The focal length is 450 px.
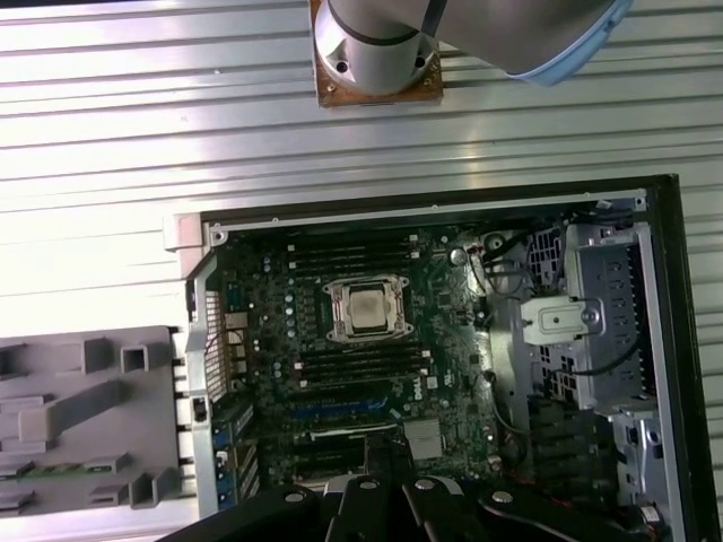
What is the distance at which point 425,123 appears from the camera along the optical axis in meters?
0.57

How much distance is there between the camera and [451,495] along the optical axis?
0.359 ft

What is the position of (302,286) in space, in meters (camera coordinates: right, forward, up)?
(-0.071, 0.533, -0.012)

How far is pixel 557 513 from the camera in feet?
0.34

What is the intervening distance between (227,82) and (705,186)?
0.64m

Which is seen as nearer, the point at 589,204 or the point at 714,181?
the point at 589,204

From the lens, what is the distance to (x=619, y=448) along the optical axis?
0.45 meters

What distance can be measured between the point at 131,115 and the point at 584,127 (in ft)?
1.91

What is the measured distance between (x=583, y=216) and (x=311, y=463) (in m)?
0.41

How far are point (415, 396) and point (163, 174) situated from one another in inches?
16.30

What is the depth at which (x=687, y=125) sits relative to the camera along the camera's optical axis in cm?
58.6

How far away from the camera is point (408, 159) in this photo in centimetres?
56.9

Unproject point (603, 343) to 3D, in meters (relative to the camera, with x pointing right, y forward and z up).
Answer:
(0.252, 0.462, -0.071)

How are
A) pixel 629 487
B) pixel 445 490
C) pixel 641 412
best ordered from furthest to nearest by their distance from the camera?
pixel 629 487, pixel 641 412, pixel 445 490

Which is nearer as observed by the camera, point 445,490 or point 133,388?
point 445,490

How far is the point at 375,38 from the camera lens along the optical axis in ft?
1.51

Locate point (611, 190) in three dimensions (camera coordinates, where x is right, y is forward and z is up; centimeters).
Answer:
(22.5, 39.9, 7.7)

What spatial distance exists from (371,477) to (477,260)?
45.2cm

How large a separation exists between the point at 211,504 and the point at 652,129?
67.5 centimetres

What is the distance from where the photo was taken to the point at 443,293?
1.773 feet

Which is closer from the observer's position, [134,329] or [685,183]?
[134,329]

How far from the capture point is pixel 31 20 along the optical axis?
55.6cm

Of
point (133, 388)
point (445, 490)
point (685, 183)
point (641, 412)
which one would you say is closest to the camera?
point (445, 490)
